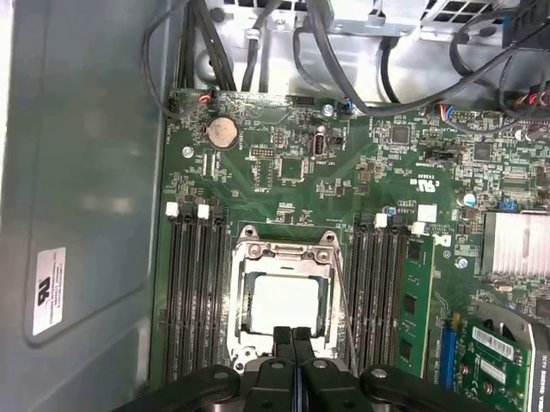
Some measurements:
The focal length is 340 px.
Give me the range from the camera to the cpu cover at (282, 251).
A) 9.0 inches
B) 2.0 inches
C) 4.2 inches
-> A
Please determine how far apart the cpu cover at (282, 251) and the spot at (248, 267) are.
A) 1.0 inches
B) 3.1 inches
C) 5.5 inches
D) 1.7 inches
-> A
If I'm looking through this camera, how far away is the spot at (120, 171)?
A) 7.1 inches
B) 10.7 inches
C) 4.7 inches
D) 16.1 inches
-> A
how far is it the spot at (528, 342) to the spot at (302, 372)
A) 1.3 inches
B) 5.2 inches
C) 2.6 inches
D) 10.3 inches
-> B
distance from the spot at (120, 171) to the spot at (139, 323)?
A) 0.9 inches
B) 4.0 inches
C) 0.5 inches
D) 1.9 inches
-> B
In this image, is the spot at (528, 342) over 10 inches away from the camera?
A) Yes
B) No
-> B
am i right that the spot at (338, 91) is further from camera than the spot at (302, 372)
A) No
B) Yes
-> B
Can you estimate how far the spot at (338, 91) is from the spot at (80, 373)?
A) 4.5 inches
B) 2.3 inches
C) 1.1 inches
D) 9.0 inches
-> D
